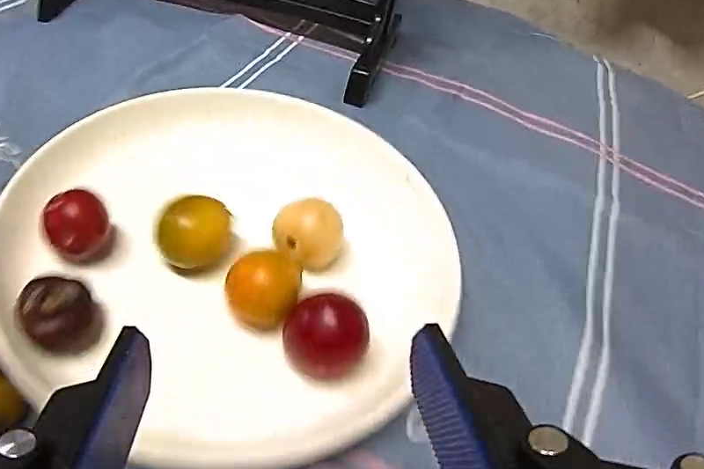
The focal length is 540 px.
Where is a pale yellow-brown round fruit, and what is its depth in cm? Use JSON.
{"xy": [307, 230], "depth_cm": 28.0}
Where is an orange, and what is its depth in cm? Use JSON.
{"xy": [263, 282], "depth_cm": 25.1}
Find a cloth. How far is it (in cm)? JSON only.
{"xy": [634, 297], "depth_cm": 28.9}
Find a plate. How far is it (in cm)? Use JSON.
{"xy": [229, 408], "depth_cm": 23.6}
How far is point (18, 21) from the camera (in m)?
0.49
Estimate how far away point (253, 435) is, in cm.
22.3
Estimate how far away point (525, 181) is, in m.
0.36
